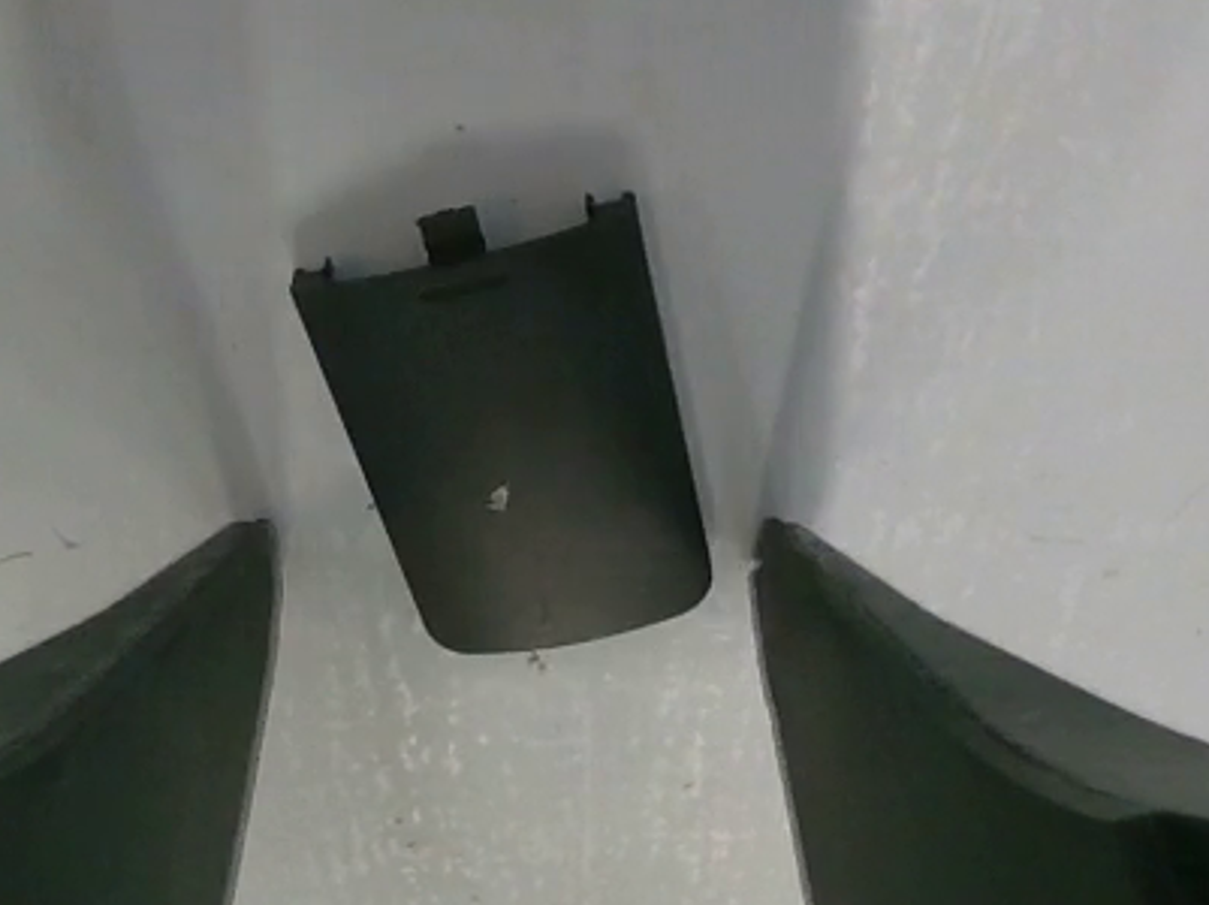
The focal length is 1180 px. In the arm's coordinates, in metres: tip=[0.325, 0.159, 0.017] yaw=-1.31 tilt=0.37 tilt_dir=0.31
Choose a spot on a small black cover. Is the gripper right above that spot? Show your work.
Small black cover: pixel (498, 378)
Going straight down, the gripper lands at: (513, 548)
Error right in the image ≈ -0.001 m
Error up in the image ≈ 0.028 m
Image right, in the arm's axes = (cos(yaw), sin(yaw)) = (cos(-1.31), sin(-1.31)) = (0.258, -0.966)
Image up, in the arm's axes = (-sin(yaw), cos(yaw)) = (0.966, 0.258)
Move = error right * image right + error up * image up = -0.001 * (0.258, -0.966) + 0.028 * (0.966, 0.258) = (0.027, 0.008) m
Target = tip + move = (0.325, 0.159) + (0.027, 0.008) = (0.352, 0.167) m
Distance to move = sqrt(0.027^2 + 0.008^2) = 0.028 m
Lined up (within 0.02 m)? 0.028 >= 0.02, so no
